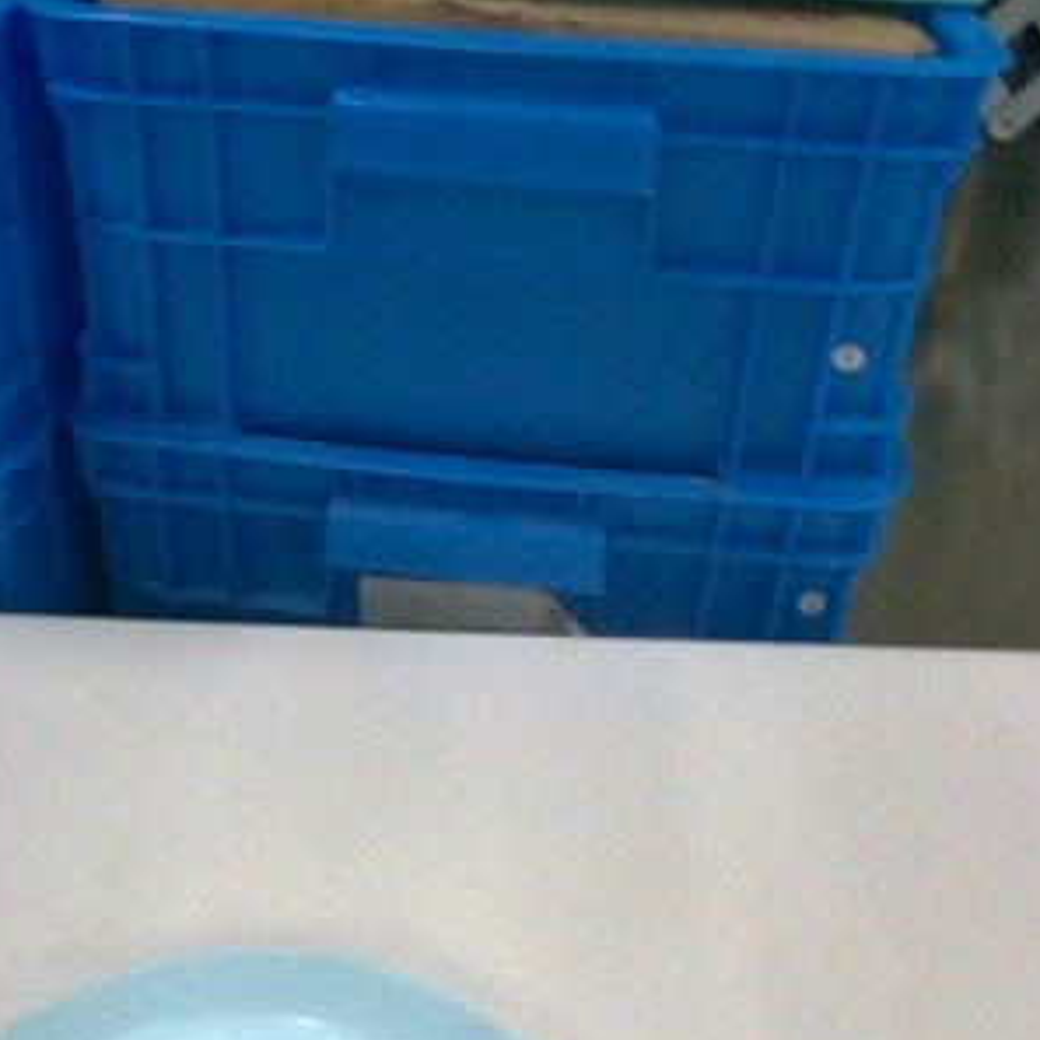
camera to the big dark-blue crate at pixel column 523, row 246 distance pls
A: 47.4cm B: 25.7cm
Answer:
A
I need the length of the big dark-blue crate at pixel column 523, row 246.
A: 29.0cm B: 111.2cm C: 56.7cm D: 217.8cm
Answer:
A
